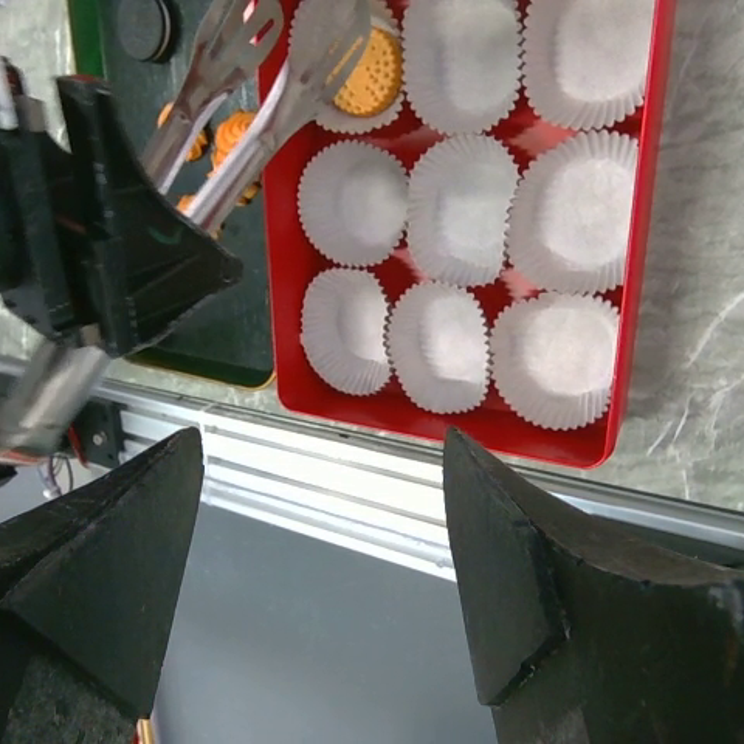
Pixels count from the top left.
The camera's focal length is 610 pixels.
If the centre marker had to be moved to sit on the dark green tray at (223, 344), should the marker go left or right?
left
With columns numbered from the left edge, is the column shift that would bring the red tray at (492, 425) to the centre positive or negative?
negative
